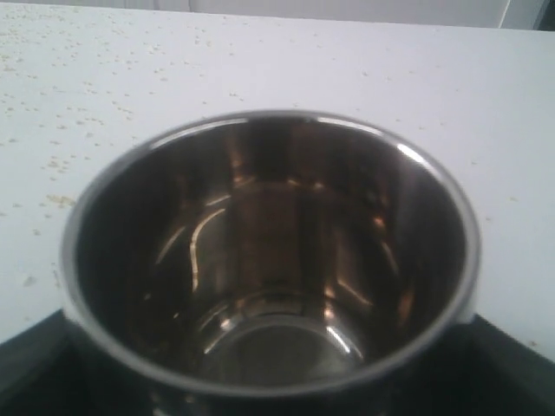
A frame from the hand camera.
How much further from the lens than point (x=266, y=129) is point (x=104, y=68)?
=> by 16.9 cm
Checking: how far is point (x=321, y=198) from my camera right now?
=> About 12.7 cm from the camera.
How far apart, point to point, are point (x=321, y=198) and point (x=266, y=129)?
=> Straight line: 2.7 cm.
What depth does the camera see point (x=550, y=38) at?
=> Depth: 32.6 cm.
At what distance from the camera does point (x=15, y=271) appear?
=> It's roughly 16.7 cm from the lens.
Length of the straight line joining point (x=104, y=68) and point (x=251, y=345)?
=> 22.8 cm or so.
